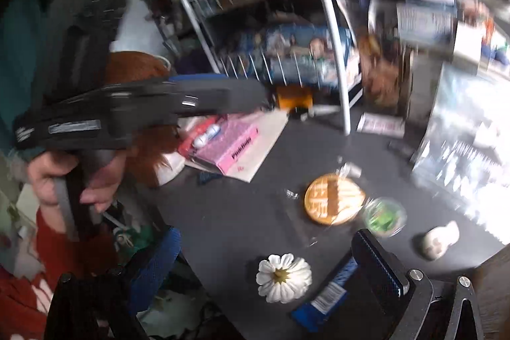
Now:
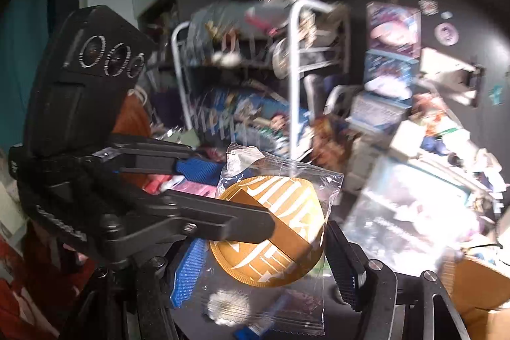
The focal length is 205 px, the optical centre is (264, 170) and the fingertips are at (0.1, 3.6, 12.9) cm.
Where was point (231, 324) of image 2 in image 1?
[288, 301]
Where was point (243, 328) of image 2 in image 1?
[304, 306]
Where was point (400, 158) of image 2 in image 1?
[467, 66]
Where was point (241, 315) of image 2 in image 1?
[301, 289]
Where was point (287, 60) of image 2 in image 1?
out of view
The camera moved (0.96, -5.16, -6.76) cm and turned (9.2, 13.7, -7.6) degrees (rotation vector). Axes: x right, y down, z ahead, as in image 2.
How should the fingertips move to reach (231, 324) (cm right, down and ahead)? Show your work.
In image 1: (288, 301)
Lens distortion: too large to triangulate
Depth by eye ≈ 22.3 cm
Right of the camera ≈ -4.5 cm
Down from the camera ≈ 21.3 cm
Offset = (right, down, depth) - fingertips = (-4.5, 21.3, 22.3) - (0.1, 3.6, 12.9) = (-4.6, 17.7, 9.4) cm
Is that point where the fingertips would close? no
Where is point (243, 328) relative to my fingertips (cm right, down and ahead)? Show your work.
In image 1: (304, 306)
Lens distortion: too large to triangulate
Depth by eye ≈ 21.6 cm
Right of the camera ≈ -2.8 cm
Down from the camera ≈ 21.4 cm
Offset = (right, down, depth) - fingertips = (-2.8, 21.4, 21.6) - (0.1, 3.6, 12.9) = (-2.9, 17.8, 8.7) cm
Is that point where the fingertips would close? no
